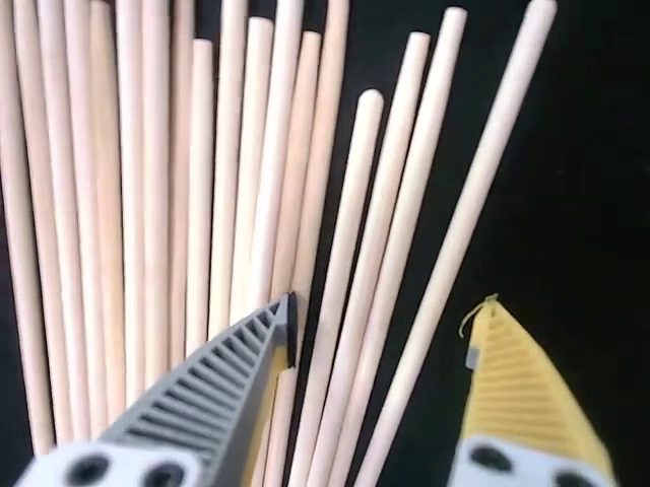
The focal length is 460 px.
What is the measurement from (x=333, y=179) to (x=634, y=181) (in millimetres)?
74

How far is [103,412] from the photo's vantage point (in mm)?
168

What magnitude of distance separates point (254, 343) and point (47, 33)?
0.10 metres

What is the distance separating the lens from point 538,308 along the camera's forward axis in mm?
130

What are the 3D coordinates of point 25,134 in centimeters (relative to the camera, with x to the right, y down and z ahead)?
(-8.4, -3.0, 13.5)

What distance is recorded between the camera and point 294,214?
5.20 inches

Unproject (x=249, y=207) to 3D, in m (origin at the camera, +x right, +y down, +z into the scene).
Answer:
(-0.019, -0.009, 0.134)

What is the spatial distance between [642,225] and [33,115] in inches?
6.53

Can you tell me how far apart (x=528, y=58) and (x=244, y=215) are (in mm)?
83

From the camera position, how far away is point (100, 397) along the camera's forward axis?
0.17 meters

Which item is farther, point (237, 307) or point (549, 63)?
point (237, 307)

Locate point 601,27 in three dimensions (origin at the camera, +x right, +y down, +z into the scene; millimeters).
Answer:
(65, -47, 104)

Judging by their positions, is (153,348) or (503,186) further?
(153,348)

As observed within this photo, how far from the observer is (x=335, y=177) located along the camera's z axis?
12.7 centimetres

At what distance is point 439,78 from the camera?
0.367 feet

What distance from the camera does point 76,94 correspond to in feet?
0.42

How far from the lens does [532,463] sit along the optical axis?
0.233 ft

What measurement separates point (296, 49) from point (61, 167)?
7.7cm

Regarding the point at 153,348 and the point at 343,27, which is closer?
the point at 343,27

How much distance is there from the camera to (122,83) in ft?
0.41

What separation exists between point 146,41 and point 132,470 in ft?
0.33
